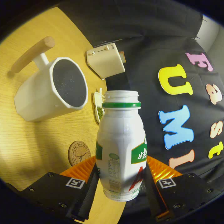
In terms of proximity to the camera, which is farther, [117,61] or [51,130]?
[117,61]

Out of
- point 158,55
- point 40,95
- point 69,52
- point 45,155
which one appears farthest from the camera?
point 158,55

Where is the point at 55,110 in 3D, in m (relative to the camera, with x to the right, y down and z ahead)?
(-0.068, -0.003, 0.108)

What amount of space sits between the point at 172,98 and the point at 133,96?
2.712 feet

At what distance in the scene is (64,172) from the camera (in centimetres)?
8.5

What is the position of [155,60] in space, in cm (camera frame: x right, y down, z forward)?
(41.5, -59.9, 83.0)

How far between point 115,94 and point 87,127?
279mm

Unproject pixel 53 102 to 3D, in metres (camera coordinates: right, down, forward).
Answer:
(-0.064, -0.012, 0.097)

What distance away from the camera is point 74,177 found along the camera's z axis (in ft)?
0.254

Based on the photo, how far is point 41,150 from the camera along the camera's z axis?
13.8cm

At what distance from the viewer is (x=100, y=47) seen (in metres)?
0.461

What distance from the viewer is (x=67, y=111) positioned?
0.398 ft

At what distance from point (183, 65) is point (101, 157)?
1171 millimetres

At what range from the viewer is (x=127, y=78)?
0.860 metres

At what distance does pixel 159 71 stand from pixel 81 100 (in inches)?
36.20

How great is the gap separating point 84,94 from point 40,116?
7.8cm

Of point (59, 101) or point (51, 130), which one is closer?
point (59, 101)

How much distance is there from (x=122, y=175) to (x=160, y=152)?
0.797 metres

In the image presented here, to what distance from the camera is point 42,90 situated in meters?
0.089

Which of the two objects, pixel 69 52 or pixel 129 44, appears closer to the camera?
pixel 69 52

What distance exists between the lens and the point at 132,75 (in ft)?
2.809

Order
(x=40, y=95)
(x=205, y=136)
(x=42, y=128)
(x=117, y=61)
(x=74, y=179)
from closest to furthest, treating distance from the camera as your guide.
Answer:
(x=74, y=179) → (x=40, y=95) → (x=42, y=128) → (x=117, y=61) → (x=205, y=136)

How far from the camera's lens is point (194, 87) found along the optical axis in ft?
2.326
